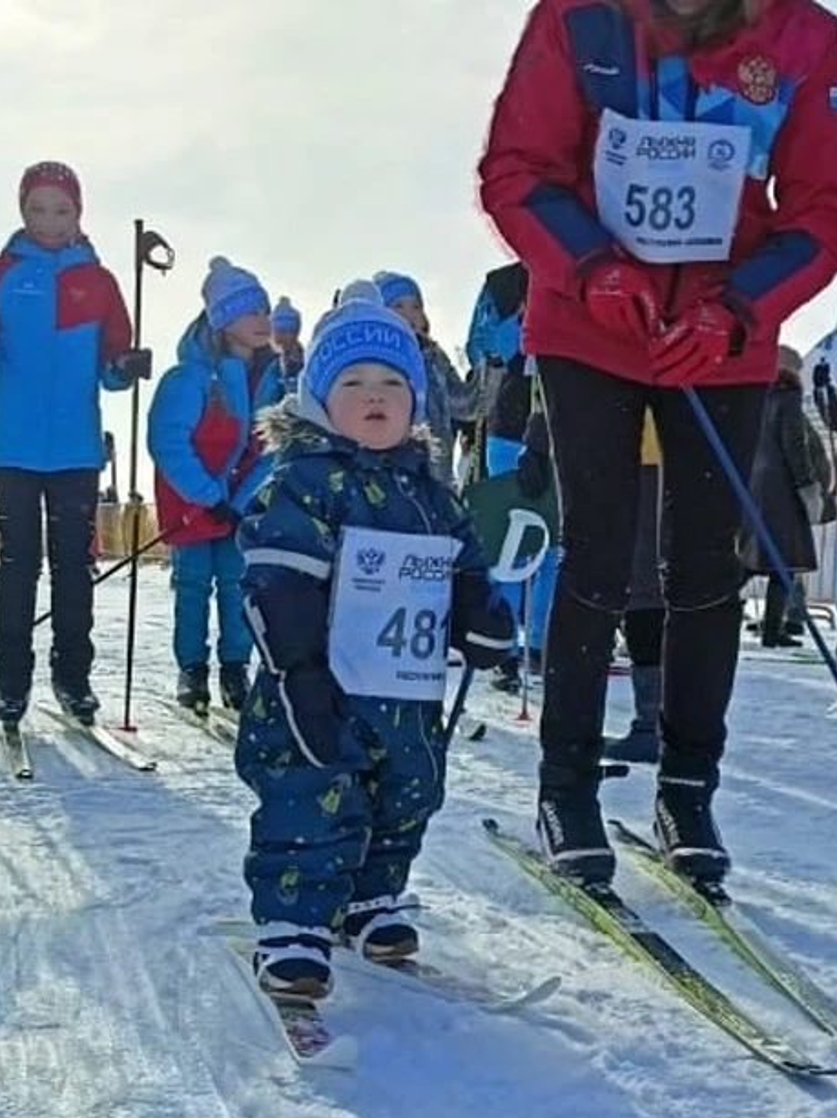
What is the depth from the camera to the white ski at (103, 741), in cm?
464.1
